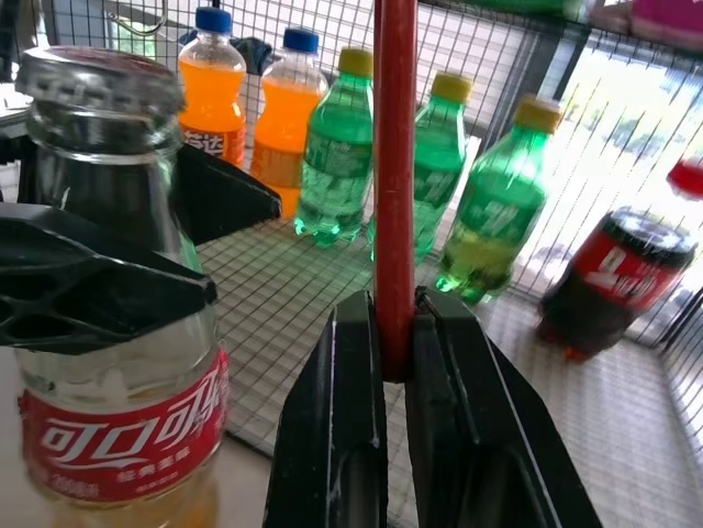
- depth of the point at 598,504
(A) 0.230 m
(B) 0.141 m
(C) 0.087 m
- (A)
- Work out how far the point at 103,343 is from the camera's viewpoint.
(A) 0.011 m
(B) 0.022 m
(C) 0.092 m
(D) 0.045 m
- (C)
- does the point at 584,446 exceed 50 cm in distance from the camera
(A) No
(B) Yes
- (A)
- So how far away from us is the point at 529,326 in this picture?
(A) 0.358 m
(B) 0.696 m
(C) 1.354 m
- (A)
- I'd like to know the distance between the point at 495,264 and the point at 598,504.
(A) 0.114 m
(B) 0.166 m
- (B)
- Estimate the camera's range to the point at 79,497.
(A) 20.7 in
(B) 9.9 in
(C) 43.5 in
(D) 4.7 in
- (D)
